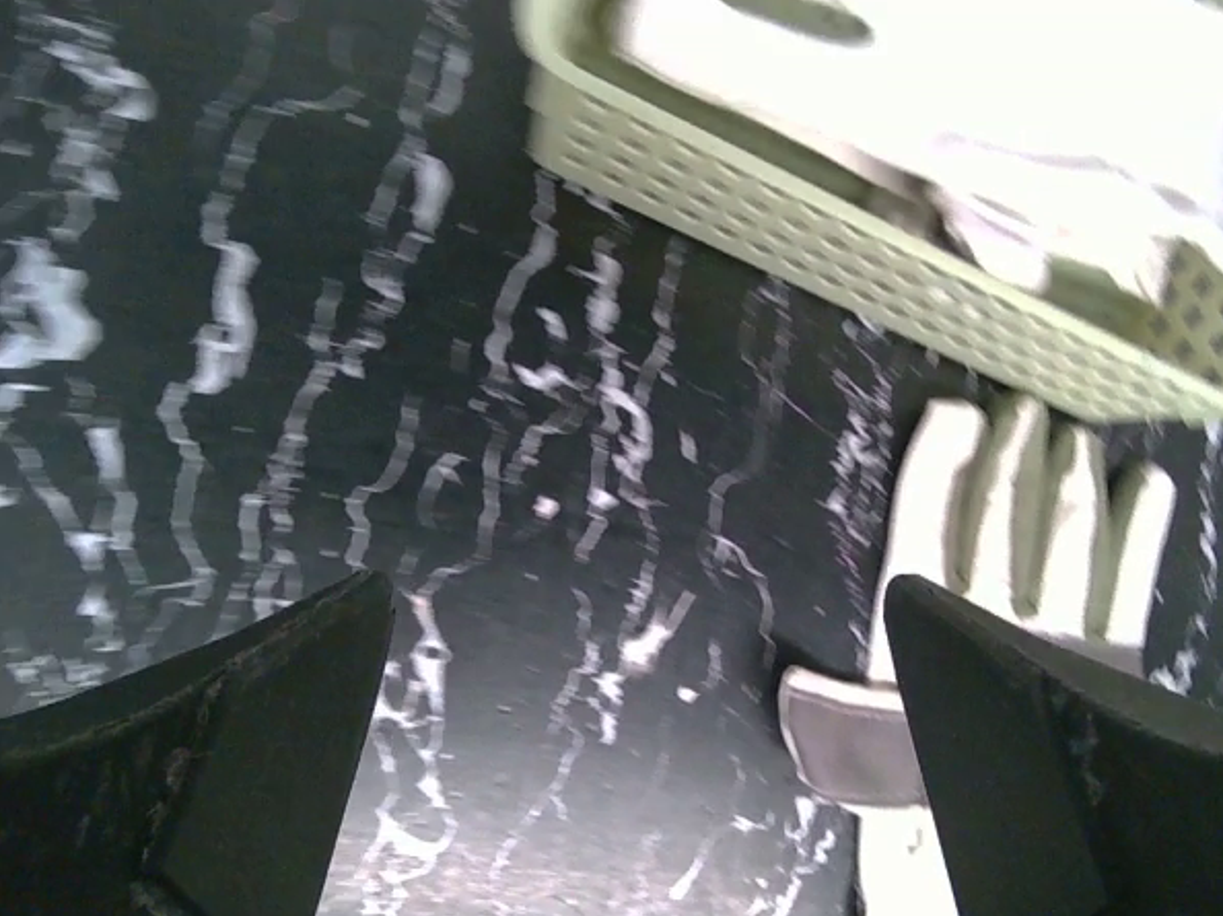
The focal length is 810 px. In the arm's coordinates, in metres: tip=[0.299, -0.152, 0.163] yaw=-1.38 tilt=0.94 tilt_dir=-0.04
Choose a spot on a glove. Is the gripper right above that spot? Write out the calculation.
Glove: at (1018, 546)
Going straight down, the gripper lands at: (516, 554)
Gap right in the image ≈ 0.209 m
Gap up in the image ≈ 0.002 m
Image right, in the arm's axes = (cos(yaw), sin(yaw)) = (cos(-1.38), sin(-1.38)) = (0.190, -0.982)
Image up, in the arm's axes = (-sin(yaw), cos(yaw)) = (0.982, 0.190)
Move = gap right × image right + gap up × image up = 0.209 × (0.190, -0.982) + 0.002 × (0.982, 0.190) = (0.042, -0.205) m
Target = tip + move = (0.299, -0.152) + (0.042, -0.205) = (0.341, -0.357) m
Distance to move = √(0.042² + (-0.205)²) = 0.209 m
Lined up (within 0.02 m)? 0.209 ≥ 0.02, so no
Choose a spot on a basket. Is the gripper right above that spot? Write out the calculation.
Basket: at (861, 248)
Going straight down, the gripper lands at: (516, 554)
Gap right in the image ≈ 0.102 m
Gap up in the image ≈ 0.103 m
Image right, in the arm's axes = (cos(yaw), sin(yaw)) = (cos(-1.38), sin(-1.38)) = (0.190, -0.982)
Image up, in the arm's axes = (-sin(yaw), cos(yaw)) = (0.982, 0.190)
Move = gap right × image right + gap up × image up = 0.102 × (0.190, -0.982) + 0.103 × (0.982, 0.190) = (0.121, -0.081) m
Target = tip + move = (0.299, -0.152) + (0.121, -0.081) = (0.420, -0.233) m
Distance to move = √(0.121² + (-0.081)²) = 0.146 m
Lined up (within 0.02 m)? 0.146 ≥ 0.02, so no
